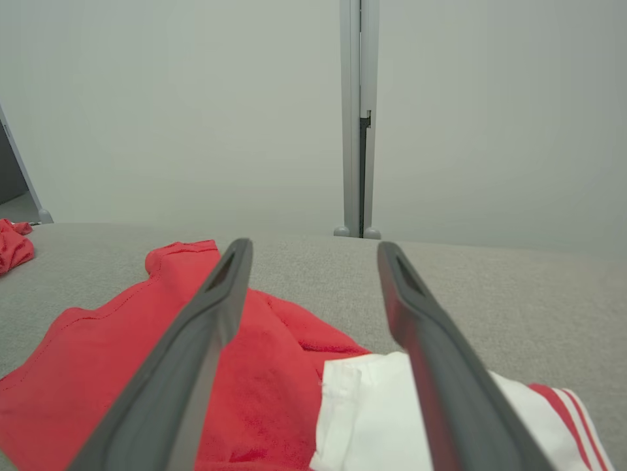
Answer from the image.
(1) The spot at pixel [80, 413] closer than the spot at pixel [30, 233]?
a. Yes
b. No
Solution: a
(2) The spot at pixel [440, 321] nearer to the lens than the spot at pixel [122, 233]?
a. No
b. Yes
Solution: b
(3) I want the one farther from the camera, the spot at pixel [10, 63] or the spot at pixel [520, 41].
a. the spot at pixel [520, 41]
b. the spot at pixel [10, 63]
Solution: b
(4) depth from camera for the spot at pixel [260, 108]
a. 137.0 cm
b. 68.3 cm
Solution: b
(5) Length of the straight line joining the spot at pixel [122, 233] and the spot at pixel [30, 233]?
a. 19.2 cm
b. 9.0 cm
c. 41.0 cm
d. 87.7 cm
Solution: a
